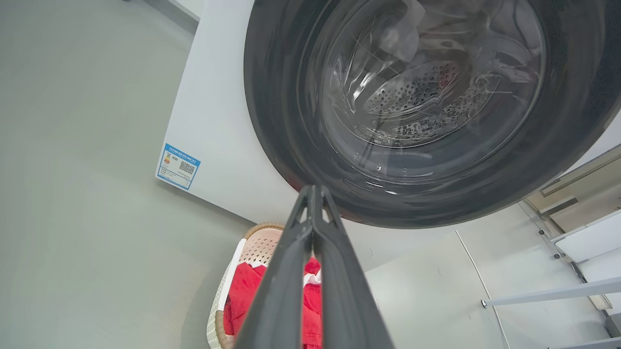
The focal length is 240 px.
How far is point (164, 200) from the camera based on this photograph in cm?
52.8

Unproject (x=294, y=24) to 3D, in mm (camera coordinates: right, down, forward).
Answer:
(-21, -189, 274)

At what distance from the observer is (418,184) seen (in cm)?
44.3

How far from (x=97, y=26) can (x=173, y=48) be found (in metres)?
0.218

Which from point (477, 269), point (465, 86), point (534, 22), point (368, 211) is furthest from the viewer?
point (477, 269)

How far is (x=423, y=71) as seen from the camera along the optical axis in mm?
344

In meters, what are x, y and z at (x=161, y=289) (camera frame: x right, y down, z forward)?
(-0.278, 0.192, 0.426)

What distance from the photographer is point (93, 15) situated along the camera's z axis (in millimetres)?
678

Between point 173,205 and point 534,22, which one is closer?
point 534,22

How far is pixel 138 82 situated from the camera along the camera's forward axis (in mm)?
668

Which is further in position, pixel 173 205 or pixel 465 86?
pixel 173 205

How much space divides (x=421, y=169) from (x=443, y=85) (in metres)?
0.151

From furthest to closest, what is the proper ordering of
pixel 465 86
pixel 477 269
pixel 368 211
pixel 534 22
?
pixel 477 269 → pixel 368 211 → pixel 465 86 → pixel 534 22

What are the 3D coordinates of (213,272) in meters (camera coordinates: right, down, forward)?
(-0.211, 0.186, 0.500)

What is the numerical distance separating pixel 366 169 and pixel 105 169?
545mm

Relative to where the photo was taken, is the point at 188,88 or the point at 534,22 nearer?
the point at 534,22

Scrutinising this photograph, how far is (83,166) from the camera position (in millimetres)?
464

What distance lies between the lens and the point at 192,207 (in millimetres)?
558

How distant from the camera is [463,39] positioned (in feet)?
0.990

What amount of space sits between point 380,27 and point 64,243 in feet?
1.960

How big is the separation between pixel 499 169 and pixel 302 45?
369 millimetres

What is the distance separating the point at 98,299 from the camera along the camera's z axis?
1.188ft

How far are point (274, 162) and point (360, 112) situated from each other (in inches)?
6.65
